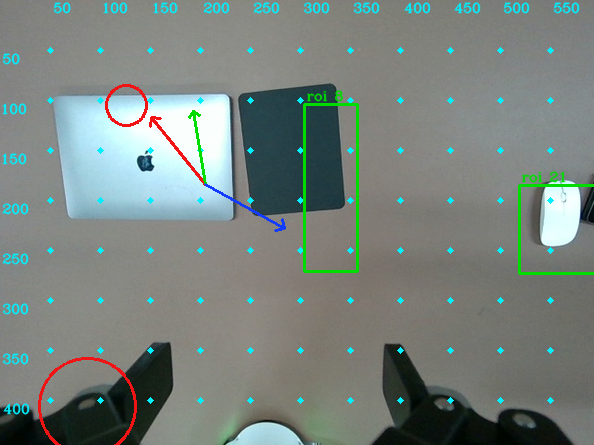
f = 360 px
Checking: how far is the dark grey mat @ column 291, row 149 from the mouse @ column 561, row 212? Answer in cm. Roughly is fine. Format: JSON {"value_cm": 46}
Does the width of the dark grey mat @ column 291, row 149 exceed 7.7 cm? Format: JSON {"value": true}
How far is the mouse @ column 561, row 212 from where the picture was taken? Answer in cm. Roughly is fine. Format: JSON {"value_cm": 59}
